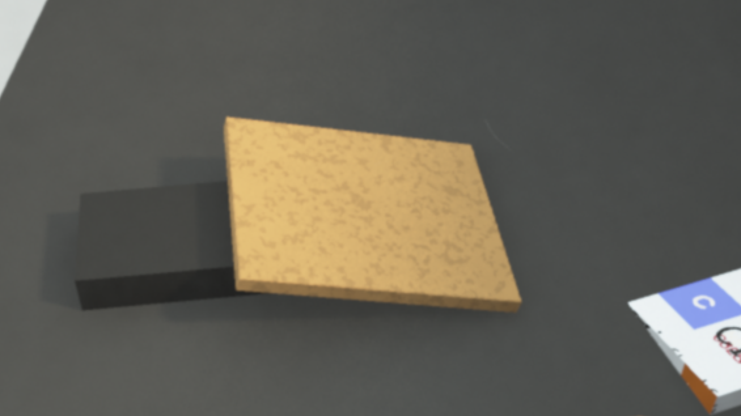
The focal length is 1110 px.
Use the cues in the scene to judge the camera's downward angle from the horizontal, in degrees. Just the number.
45
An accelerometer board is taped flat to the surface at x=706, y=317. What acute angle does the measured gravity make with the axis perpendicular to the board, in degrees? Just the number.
12
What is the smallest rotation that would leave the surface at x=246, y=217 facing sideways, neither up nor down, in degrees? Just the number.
75
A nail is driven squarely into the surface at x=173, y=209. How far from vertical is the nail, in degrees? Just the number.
0
